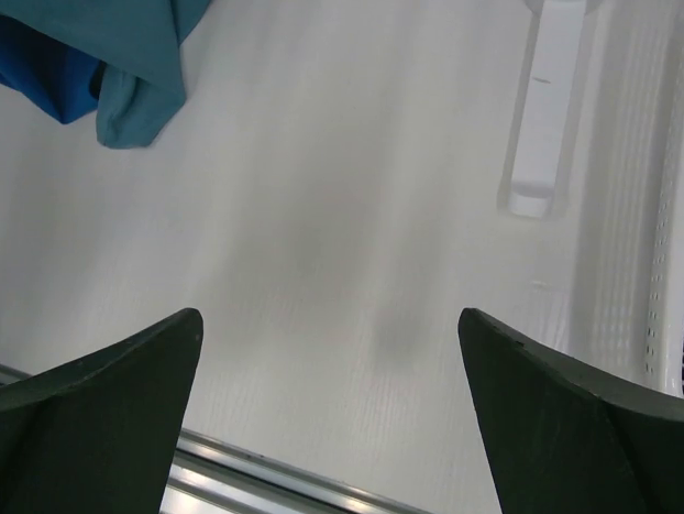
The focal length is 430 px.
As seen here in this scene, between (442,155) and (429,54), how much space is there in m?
0.09

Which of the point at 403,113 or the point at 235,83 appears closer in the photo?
the point at 403,113

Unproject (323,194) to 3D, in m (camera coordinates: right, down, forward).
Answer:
(-0.015, -0.051, 0.353)

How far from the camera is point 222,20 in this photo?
15.94 inches

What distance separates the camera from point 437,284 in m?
0.32

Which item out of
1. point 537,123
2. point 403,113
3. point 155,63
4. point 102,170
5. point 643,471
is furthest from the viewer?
point 102,170

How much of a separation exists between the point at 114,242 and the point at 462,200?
31.5 cm

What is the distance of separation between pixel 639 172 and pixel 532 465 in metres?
0.28

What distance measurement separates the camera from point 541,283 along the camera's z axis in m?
0.30

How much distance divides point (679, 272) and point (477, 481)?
18.3 centimetres

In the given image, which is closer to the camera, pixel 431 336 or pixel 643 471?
pixel 643 471

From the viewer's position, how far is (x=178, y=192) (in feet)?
1.28

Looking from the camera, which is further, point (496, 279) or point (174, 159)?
point (174, 159)

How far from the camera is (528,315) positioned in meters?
0.30

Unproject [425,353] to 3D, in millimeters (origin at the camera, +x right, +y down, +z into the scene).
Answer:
(61, 71, 315)

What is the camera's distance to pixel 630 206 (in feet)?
0.96

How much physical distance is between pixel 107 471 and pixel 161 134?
0.38m

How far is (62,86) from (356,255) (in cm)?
34.6

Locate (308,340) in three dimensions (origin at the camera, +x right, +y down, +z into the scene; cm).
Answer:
(-2.6, 6.6, 33.8)

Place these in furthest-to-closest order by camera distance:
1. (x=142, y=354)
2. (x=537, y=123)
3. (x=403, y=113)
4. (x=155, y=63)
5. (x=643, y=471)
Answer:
(x=155, y=63) > (x=403, y=113) > (x=537, y=123) > (x=142, y=354) > (x=643, y=471)

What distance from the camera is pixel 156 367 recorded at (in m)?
0.11

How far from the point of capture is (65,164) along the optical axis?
0.43m

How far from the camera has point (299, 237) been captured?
1.157 feet
